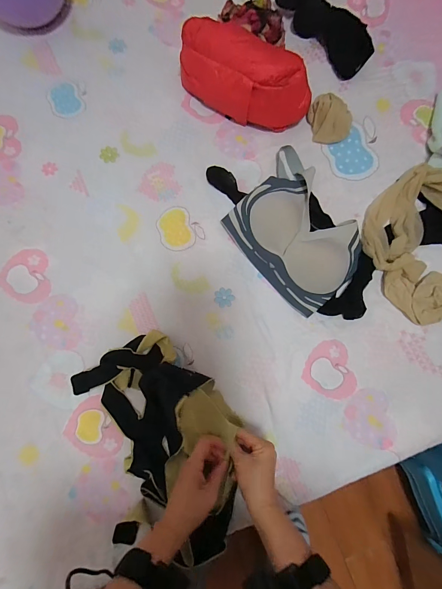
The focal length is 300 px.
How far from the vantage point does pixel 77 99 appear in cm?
63.9

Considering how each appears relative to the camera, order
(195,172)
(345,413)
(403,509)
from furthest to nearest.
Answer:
(403,509)
(195,172)
(345,413)

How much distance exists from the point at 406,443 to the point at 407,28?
0.893 m

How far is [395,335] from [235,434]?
0.356 metres

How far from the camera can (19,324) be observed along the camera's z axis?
0.546 m

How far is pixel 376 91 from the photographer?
0.650 m

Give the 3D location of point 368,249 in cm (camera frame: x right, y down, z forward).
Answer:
(28.5, -8.6, 56.9)

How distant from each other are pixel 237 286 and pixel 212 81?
0.404 m

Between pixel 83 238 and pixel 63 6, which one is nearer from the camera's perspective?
pixel 83 238

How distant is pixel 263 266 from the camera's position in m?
0.564

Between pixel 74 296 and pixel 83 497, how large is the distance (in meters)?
0.347

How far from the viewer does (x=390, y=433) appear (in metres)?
0.534

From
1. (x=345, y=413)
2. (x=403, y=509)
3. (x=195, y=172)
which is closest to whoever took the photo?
(x=345, y=413)

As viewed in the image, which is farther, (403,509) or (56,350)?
(403,509)

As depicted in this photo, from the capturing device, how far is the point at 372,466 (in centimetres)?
52.0

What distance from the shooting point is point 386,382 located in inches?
21.68

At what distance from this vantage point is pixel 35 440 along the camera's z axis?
0.513 m

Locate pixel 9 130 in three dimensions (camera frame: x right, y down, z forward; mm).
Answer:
(-445, -344, 621)

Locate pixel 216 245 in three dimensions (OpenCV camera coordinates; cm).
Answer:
(-0.8, -9.7, 58.1)

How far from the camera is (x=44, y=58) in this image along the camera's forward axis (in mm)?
656

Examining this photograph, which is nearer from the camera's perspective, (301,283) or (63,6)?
(301,283)

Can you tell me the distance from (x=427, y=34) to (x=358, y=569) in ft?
4.916

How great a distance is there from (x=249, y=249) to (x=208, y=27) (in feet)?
1.367
